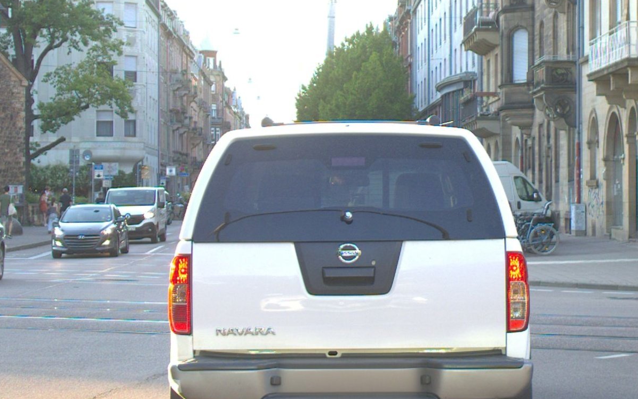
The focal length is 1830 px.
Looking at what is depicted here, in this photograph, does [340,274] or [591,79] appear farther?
[591,79]

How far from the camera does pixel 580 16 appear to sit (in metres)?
60.0

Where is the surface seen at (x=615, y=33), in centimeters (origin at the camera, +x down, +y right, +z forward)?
(-494, 887, 5453)

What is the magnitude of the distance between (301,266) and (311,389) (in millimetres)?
562

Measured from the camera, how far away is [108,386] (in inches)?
546

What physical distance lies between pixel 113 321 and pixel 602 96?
36.0 metres

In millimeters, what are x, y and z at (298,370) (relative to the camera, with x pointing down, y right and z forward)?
(779, -92, 8371)

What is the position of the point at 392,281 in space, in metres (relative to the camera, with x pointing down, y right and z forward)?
(0.37, 0.34, 8.37)

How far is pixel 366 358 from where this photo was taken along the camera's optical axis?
834 centimetres

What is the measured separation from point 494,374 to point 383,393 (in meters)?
0.52

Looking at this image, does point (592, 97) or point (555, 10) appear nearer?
point (592, 97)

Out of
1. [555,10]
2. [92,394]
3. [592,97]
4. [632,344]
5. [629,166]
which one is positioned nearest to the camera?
[92,394]

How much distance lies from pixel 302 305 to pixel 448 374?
2.43 feet

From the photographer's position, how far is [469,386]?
27.3 feet

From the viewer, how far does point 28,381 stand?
14207 millimetres

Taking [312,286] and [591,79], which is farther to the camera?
[591,79]

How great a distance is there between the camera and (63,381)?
14.3 metres

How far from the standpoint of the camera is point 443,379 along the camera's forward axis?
838 centimetres

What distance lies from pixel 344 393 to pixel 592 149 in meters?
51.4

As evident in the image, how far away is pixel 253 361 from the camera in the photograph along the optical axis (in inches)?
331

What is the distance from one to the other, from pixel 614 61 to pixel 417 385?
132 ft

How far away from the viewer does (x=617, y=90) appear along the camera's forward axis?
48346 millimetres

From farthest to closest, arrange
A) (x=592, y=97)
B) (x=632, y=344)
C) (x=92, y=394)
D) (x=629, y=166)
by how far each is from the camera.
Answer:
(x=592, y=97), (x=629, y=166), (x=632, y=344), (x=92, y=394)
